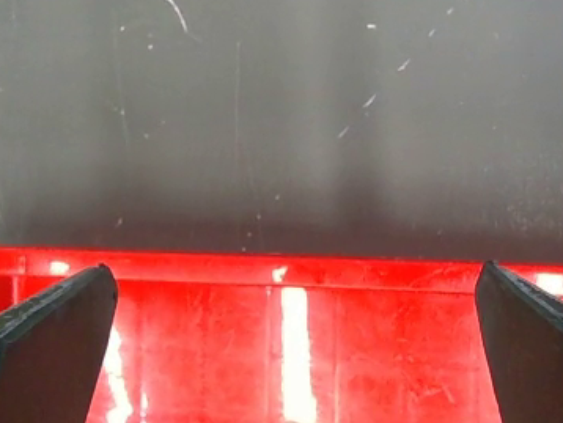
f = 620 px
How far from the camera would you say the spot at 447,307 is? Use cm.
33.5 centimetres
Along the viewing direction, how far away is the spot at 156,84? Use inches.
14.4 inches
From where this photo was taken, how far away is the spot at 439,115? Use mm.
336 millimetres
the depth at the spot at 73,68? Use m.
0.377 metres
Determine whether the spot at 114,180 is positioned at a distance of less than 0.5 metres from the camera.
Yes
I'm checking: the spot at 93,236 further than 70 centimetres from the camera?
No
